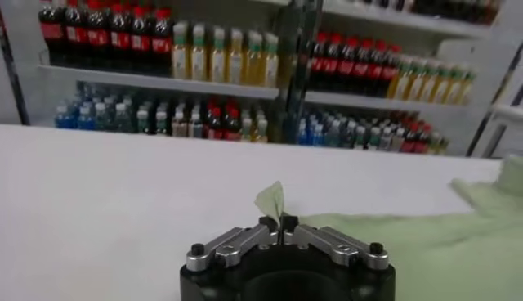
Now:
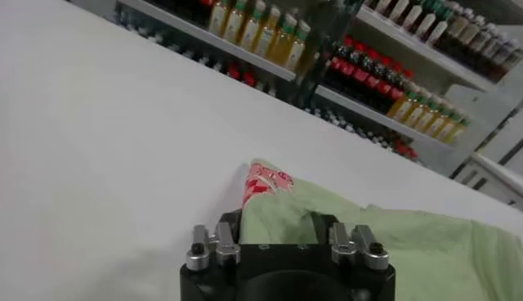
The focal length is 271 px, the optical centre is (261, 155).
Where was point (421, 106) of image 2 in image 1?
[419, 76]
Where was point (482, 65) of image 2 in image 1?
[468, 12]
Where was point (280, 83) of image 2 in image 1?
[265, 103]
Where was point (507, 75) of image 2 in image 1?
[499, 14]
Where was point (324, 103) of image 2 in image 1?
[318, 107]
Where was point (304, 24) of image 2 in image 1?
[270, 36]
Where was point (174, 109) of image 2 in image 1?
[140, 233]
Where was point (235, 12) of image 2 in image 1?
[196, 49]
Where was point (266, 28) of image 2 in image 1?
[233, 54]
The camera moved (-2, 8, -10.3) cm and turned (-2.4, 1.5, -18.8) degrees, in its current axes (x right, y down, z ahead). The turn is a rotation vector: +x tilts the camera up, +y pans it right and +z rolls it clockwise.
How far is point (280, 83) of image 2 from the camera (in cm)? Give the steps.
Same point in image 1: (265, 103)
Lens distortion: small
With the camera's turn undone = (265, 103) rotated by (2.4, -1.5, 18.8) degrees = (277, 94)
Parallax in y = 94 - 83 = 11 px
Pixels from centre = 94 - 155 = -61 px
Depth = (focal length * move down - pixels from centre * move ahead) / parallax = (271 * 8 - (-61) * (-10.3)) / 11 = (2168 - 628.3) / 11 = 1539.7 / 11 = 140.0 cm
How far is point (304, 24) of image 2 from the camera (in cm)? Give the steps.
Same point in image 1: (270, 36)
Lens distortion: small
With the camera's turn undone = (270, 36) rotated by (2.4, -1.5, 18.8) degrees = (303, 31)
Parallax in y = 31 - 24 = 7 px, too small to triangulate
Estimated depth ≈ 118.0 cm
